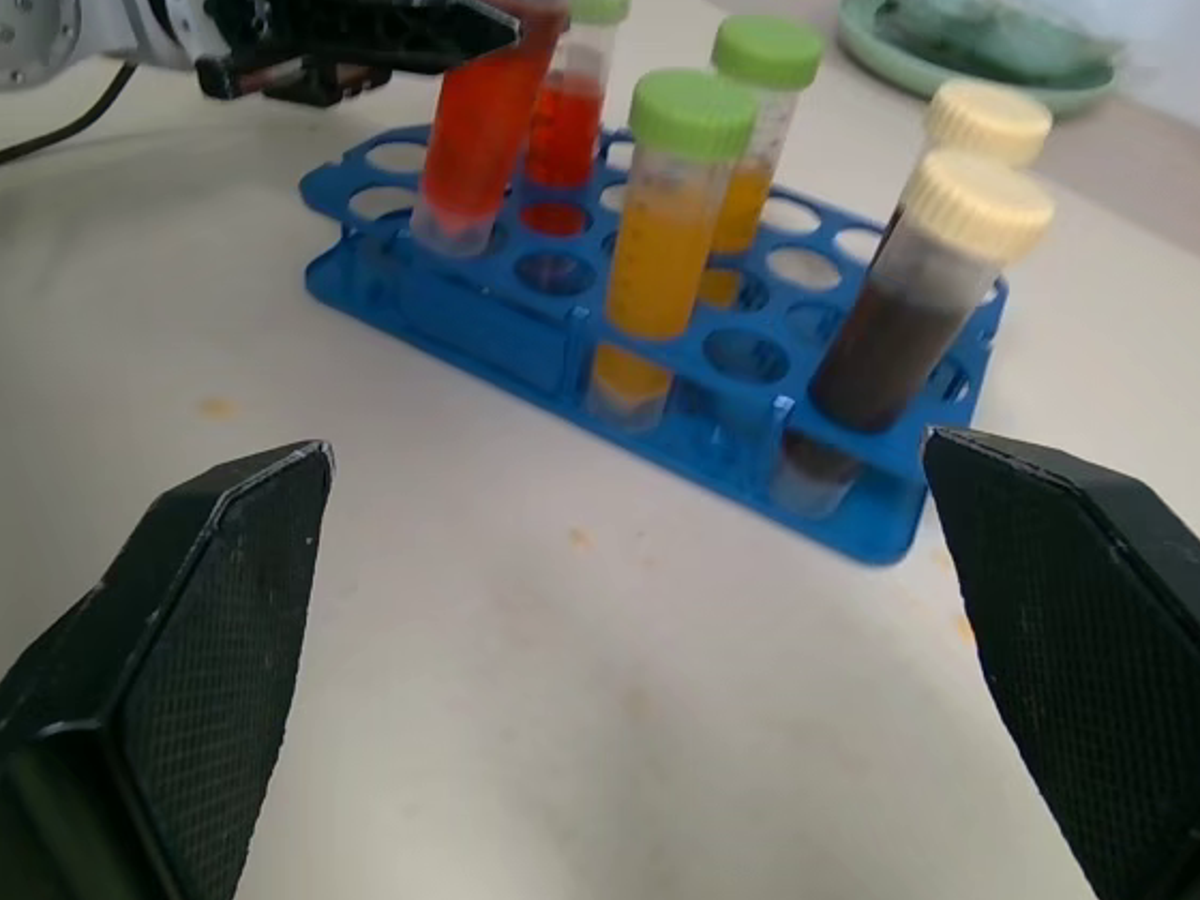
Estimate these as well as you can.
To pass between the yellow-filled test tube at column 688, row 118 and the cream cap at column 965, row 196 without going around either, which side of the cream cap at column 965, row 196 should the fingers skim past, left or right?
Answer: Left
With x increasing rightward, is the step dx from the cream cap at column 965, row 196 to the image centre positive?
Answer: No
